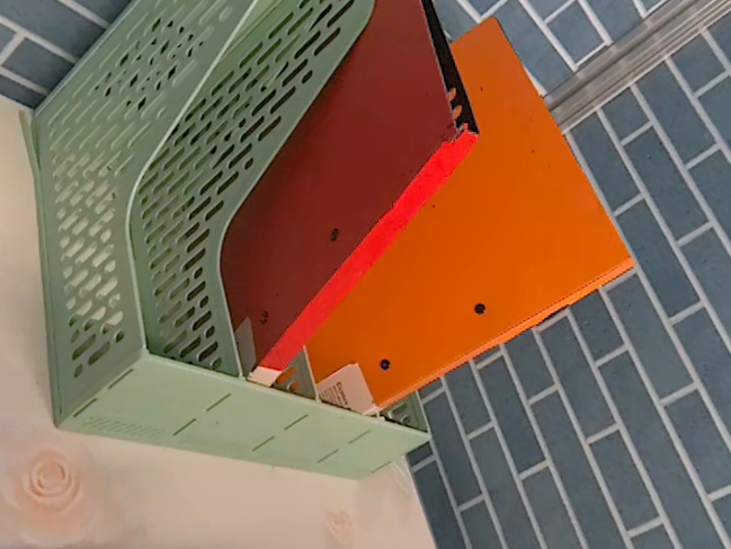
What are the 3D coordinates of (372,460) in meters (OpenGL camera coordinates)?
(0.006, -0.162, -0.690)

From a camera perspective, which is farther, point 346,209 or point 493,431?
point 493,431

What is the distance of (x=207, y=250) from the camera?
558 millimetres

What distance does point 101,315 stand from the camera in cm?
48.6

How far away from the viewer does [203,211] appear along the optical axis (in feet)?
1.870

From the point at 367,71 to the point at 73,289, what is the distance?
0.238 meters

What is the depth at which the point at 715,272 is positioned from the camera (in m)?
0.728

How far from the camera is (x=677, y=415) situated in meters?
0.726

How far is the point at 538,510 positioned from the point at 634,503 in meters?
0.102

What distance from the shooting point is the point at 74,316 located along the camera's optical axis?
1.642 ft

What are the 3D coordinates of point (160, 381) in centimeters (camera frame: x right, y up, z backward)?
(-12.8, -6.4, -46.8)

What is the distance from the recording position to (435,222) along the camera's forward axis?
0.612 metres

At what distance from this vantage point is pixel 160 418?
0.508 metres

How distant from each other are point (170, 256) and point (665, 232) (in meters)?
0.489

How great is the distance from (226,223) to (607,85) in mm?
465

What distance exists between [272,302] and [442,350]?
150 mm

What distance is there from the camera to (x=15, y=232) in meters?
0.536

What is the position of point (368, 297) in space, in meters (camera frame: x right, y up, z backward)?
(0.002, -0.020, -0.628)

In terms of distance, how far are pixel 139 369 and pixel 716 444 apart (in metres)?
0.534
